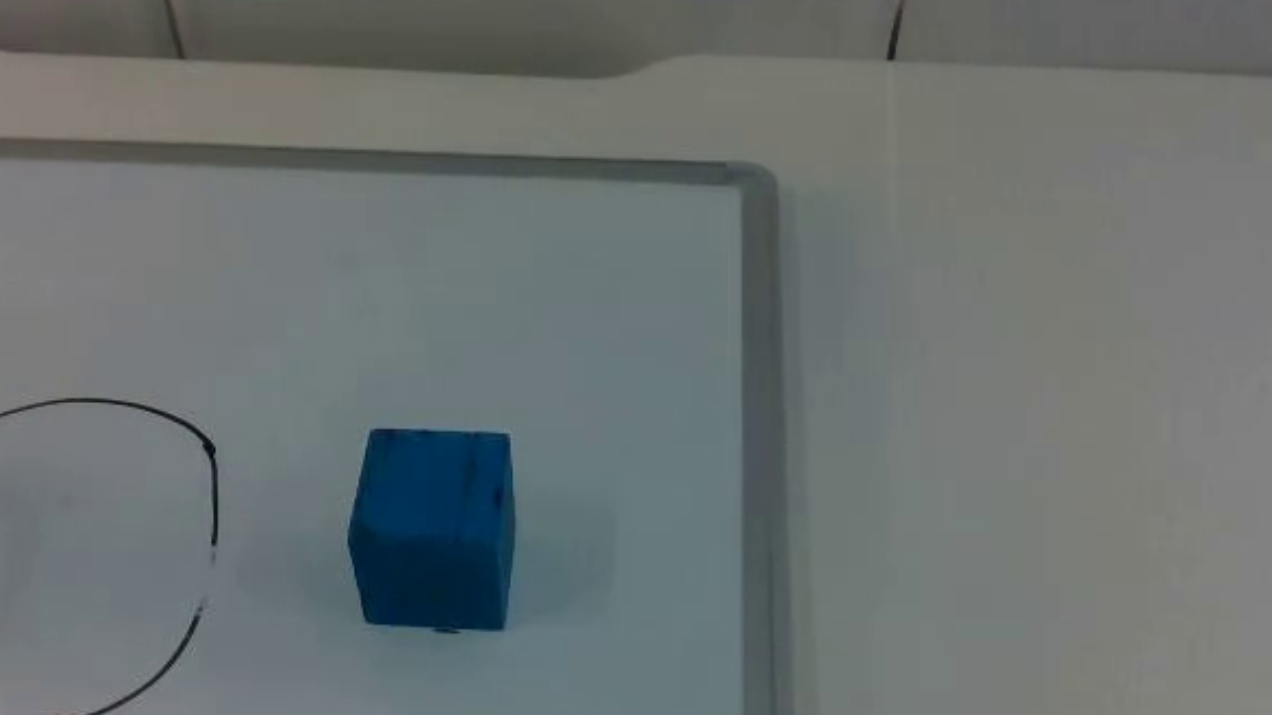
Suppose a gust pushed the blue cube located at x=432, y=531 leftward in the camera's view. Would that bring it nearer to the circle side to side?
Yes

Splitting the picture with one vertical line so the blue cube located at x=432, y=531 and the circle land on different sides, which side gets the circle: left or right?
Left

